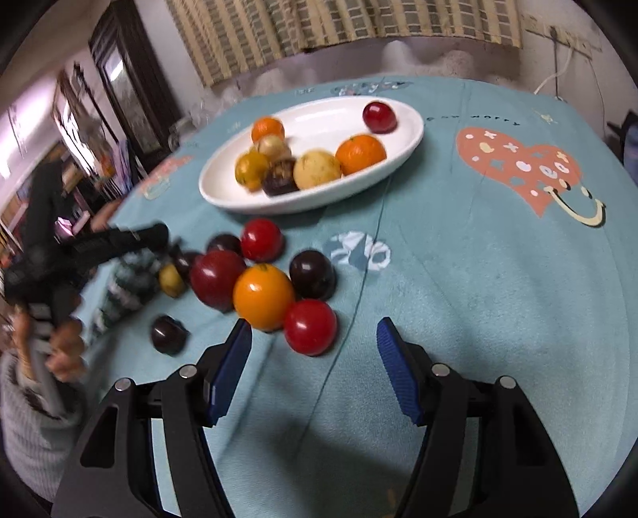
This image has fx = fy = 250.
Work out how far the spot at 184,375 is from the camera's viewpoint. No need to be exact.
3 inches from the camera.
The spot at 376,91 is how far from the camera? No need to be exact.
14 inches or so.
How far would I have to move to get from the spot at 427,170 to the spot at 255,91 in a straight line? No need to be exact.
Roughly 48 inches.
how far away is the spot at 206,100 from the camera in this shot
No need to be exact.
The depth is 39 inches.
